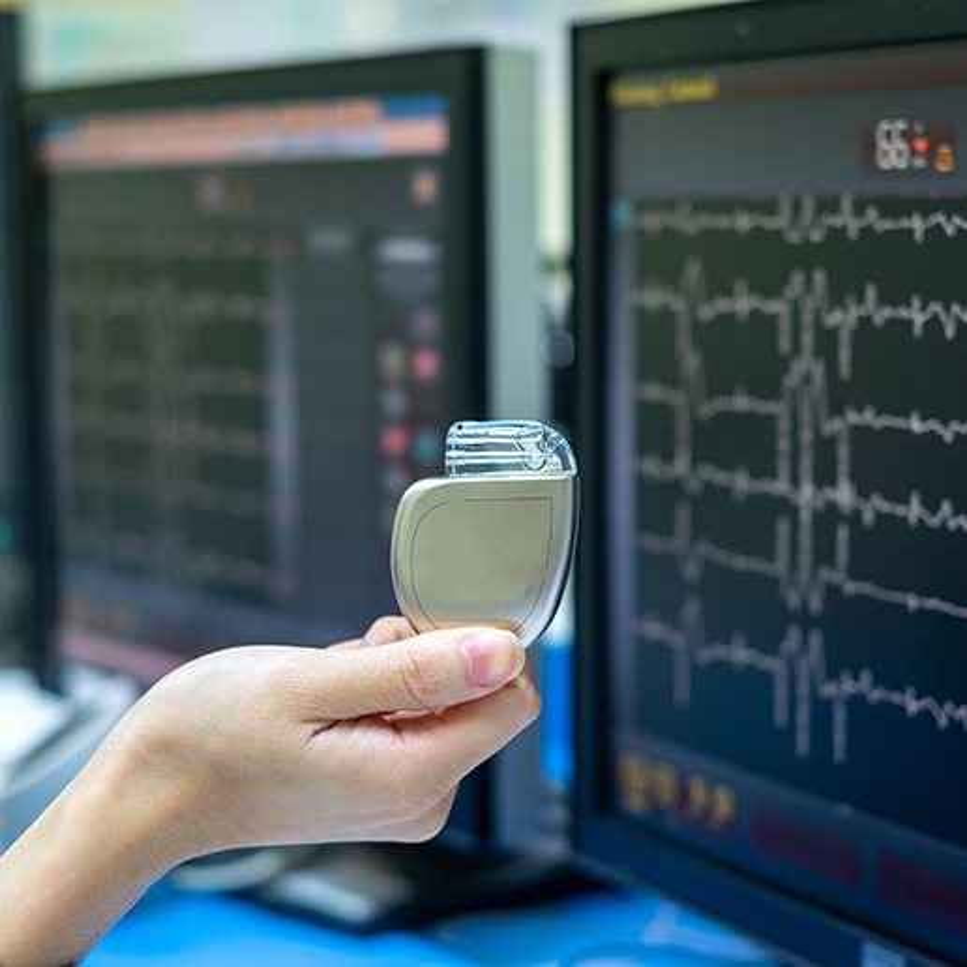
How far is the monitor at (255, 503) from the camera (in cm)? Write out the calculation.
Edges: (277, 66), (355, 930)
Real size: about 37.3 cm
Apparent size = sqrt((355 - 277)^2 + (930 - 66)^2) = 868 px
Focal length: about 2410 px
Depth = focal length * real size / apparent size = 2410 * 37.3 / 868 = 103.6 cm
